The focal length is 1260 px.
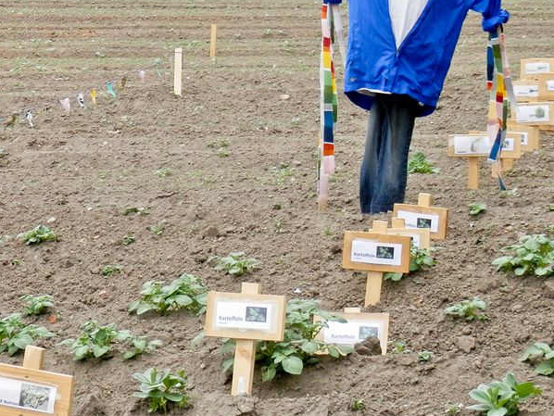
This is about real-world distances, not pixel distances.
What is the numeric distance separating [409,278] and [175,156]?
3812 mm

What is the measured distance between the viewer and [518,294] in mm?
5806

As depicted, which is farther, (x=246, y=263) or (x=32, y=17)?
(x=32, y=17)

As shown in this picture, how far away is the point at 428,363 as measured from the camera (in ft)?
16.5

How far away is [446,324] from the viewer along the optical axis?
218 inches

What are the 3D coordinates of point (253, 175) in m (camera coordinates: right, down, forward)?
(-0.17, -0.23, 8.82)

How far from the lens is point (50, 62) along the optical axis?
48.8 feet

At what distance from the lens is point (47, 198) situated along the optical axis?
811 centimetres

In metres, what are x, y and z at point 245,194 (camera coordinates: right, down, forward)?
(-0.20, -0.09, 7.99)

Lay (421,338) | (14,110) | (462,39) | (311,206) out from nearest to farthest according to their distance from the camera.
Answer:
(421,338), (311,206), (14,110), (462,39)

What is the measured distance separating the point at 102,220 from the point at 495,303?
2803 mm

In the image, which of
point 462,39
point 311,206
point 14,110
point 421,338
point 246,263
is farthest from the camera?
point 462,39

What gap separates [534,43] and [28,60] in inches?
238

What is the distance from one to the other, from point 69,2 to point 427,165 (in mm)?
11630

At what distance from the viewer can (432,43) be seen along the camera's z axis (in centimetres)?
686

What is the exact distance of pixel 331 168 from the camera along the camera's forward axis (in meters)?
7.36

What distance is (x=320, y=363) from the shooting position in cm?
511

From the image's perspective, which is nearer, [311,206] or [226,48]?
[311,206]

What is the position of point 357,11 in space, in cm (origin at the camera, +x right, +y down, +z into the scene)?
(44, -109, 692)

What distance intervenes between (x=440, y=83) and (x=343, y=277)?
1.41 m

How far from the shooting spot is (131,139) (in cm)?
1026

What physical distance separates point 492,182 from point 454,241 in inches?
61.5
